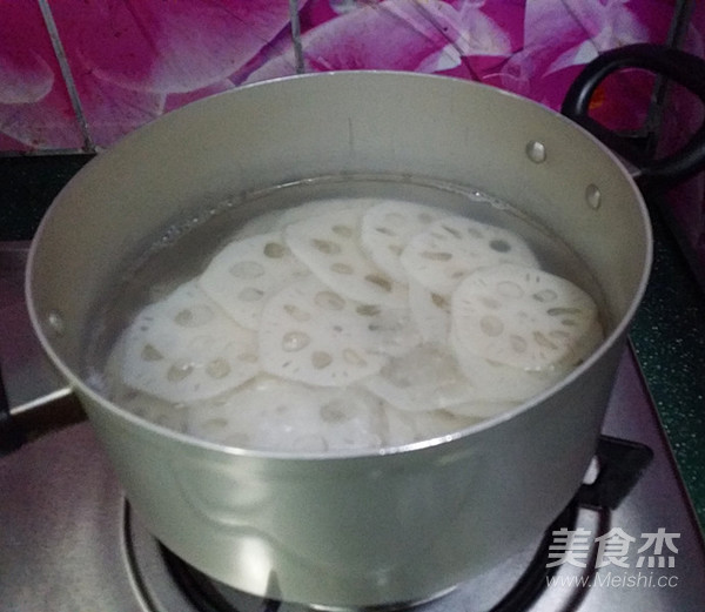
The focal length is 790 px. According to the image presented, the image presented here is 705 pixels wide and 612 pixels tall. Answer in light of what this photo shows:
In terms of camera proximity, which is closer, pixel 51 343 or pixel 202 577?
pixel 51 343

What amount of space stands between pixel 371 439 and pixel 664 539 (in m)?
0.23

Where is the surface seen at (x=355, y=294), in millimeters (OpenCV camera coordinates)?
(2, -9, 577)

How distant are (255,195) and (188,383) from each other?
0.22 meters

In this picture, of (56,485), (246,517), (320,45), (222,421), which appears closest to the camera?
(246,517)

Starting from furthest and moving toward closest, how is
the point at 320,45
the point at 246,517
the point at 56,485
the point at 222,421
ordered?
1. the point at 320,45
2. the point at 56,485
3. the point at 222,421
4. the point at 246,517

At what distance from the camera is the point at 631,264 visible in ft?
1.58

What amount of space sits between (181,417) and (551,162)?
12.4 inches

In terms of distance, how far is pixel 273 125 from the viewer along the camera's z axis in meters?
0.63

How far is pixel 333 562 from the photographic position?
0.40m

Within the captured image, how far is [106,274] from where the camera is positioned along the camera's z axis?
1.94ft

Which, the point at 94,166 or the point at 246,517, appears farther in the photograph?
the point at 94,166

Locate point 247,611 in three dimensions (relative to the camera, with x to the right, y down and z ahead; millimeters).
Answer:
(-69, 200, 517)

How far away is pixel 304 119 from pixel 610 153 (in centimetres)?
25

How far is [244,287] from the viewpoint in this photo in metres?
0.58

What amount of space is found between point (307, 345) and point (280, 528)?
6.4 inches

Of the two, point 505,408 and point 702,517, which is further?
point 702,517

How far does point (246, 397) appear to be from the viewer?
0.50 meters

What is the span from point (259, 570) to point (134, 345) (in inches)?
8.0

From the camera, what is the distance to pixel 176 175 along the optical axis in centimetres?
62

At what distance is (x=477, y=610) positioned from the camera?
1.69 feet

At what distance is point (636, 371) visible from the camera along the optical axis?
64 centimetres

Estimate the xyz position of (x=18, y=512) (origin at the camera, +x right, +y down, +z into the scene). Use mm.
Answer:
(-246, 152, 581)
